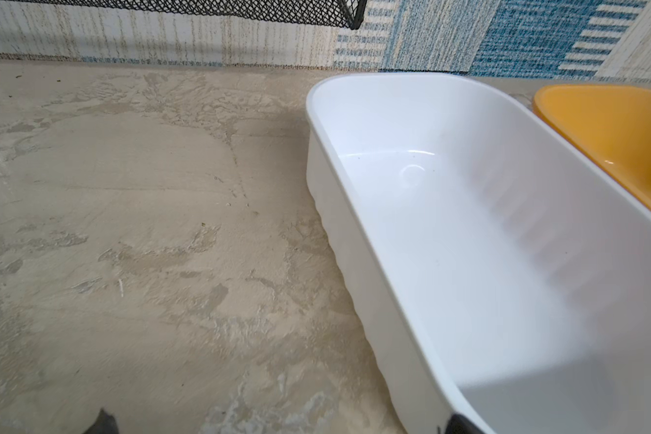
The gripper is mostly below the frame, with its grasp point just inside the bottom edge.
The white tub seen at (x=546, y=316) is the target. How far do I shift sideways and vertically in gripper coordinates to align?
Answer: Right by 6.3 inches and down by 1.6 inches.
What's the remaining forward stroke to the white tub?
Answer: 3.9 inches.
